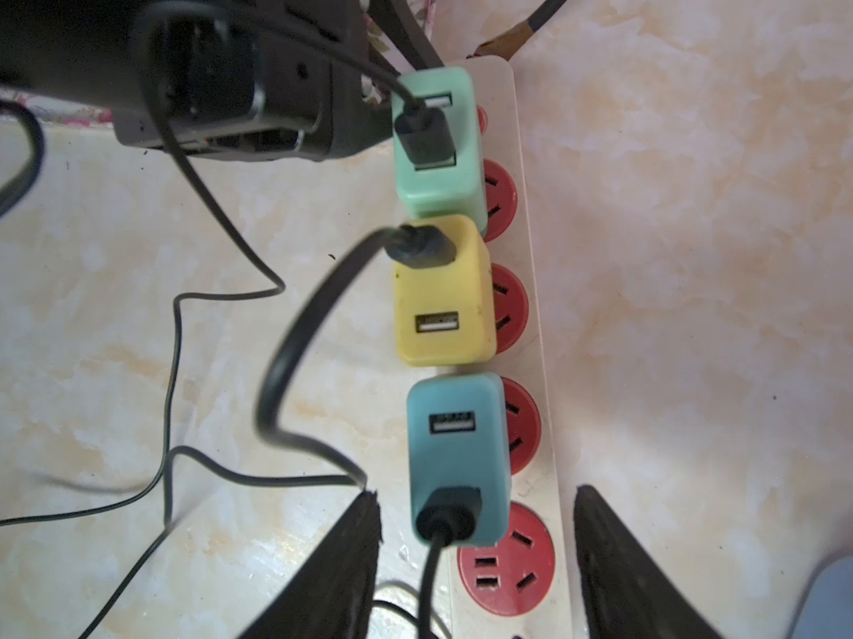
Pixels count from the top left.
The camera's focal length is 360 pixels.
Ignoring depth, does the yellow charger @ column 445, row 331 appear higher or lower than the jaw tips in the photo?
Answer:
The yellow charger @ column 445, row 331 is higher in the photo.
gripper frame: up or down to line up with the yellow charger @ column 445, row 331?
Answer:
Shift up.
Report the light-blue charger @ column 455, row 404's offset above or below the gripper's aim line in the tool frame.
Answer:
Shift 2.2cm up.
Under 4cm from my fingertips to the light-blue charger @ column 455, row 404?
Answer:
Yep.
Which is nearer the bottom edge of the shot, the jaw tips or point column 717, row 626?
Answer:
Point column 717, row 626 is nearer the bottom of the shot than the jaw tips.
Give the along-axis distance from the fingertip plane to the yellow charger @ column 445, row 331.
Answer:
I'd say 2.5cm.
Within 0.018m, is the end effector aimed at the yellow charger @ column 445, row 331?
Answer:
Nope.
